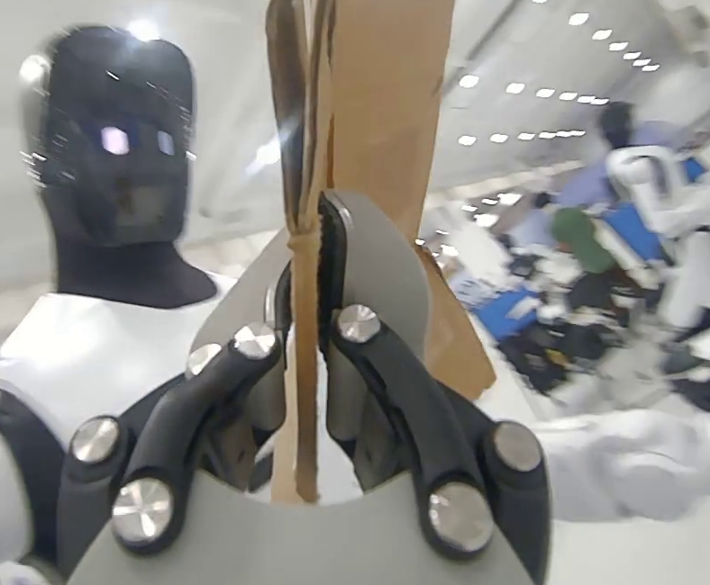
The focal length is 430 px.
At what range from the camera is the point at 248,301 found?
10.0cm

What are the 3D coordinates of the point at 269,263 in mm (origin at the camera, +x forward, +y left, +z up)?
(107, 20, 7)

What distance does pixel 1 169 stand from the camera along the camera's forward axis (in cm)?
337.2

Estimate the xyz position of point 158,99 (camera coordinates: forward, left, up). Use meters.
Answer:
(0.380, 0.186, 0.187)

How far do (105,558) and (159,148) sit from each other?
0.410 m

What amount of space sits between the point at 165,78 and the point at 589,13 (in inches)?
309.33

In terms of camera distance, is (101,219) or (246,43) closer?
(101,219)

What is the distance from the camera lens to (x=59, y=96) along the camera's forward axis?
13.06 inches

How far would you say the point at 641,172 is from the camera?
7.088ft

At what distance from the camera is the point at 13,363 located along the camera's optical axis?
0.333 meters

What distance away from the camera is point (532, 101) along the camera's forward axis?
680.7 centimetres

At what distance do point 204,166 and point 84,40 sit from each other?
4.955 meters

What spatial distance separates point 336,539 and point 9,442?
35.4cm

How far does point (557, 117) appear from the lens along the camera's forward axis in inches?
283.61

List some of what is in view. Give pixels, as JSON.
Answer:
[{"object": "carton", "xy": [377, 80]}]

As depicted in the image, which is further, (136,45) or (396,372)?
(136,45)

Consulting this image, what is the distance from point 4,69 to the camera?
2876 mm

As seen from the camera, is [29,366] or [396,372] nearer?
[396,372]
